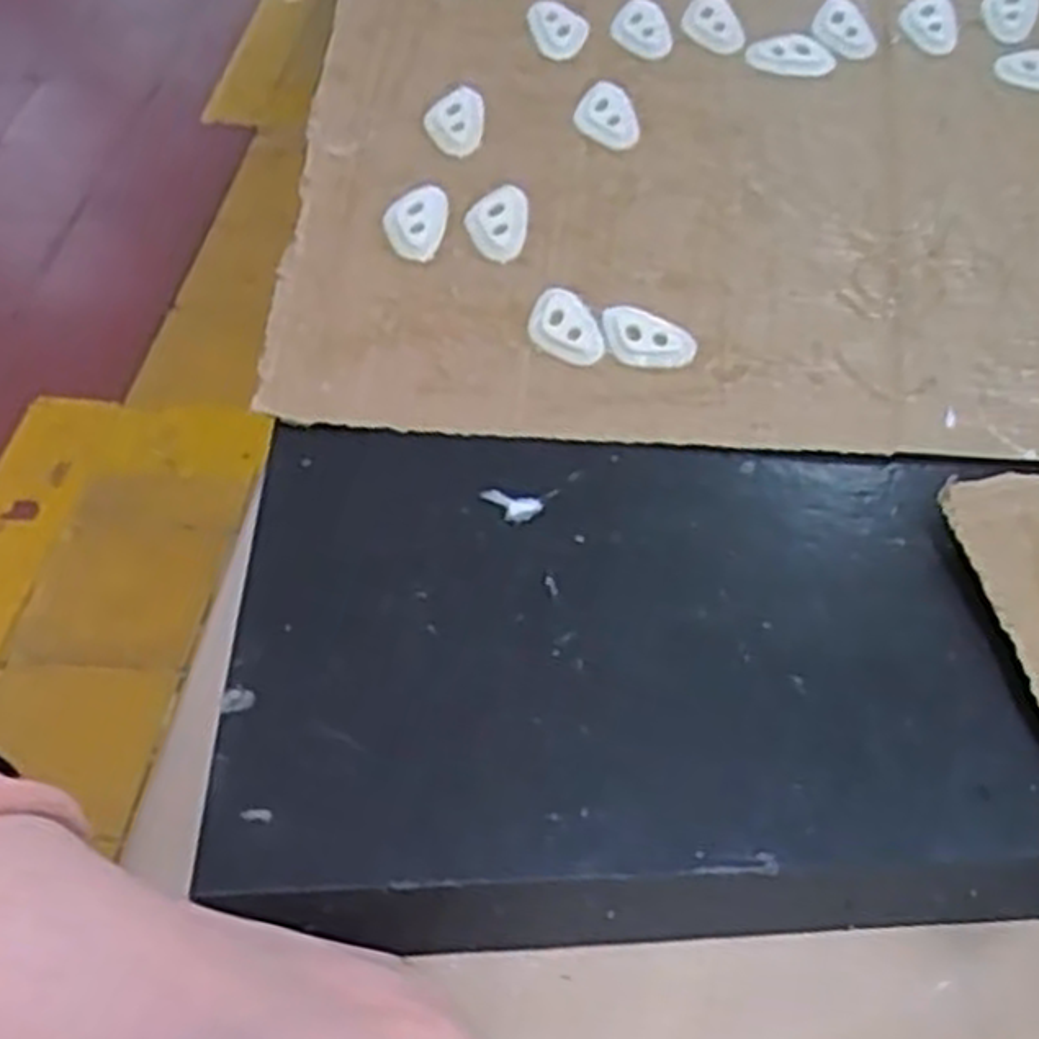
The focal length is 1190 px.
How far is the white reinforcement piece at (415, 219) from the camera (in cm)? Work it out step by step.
Opposite edges: (423, 185), (423, 263)
True span ≈ 2.2 cm
Span in the image = 263 − 185 = 78 px
Distance from the camera = focal length × true span ÷ span in the image = 1190 × 2.2 ÷ 78 = 33.6 cm
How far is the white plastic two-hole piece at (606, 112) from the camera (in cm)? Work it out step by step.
Opposite edges: (607, 81), (607, 149)
True span ≈ 2.0 cm
Span in the image = 149 − 81 = 68 px
Distance from the camera = focal length × true span ÷ span in the image = 1190 × 2.0 ÷ 68 = 35.0 cm
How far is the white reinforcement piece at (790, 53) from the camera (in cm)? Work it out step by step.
Opposite edges: (744, 57), (835, 57)
True span ≈ 2.7 cm
Span in the image = 835 − 744 = 91 px
Distance from the camera = focal length × true span ÷ span in the image = 1190 × 2.7 ÷ 91 = 35.3 cm
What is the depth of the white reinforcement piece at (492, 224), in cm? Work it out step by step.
Opposite edges: (504, 185), (504, 264)
True span ≈ 2.2 cm
Span in the image = 264 − 185 = 79 px
Distance from the camera = focal length × true span ÷ span in the image = 1190 × 2.2 ÷ 79 = 33.1 cm
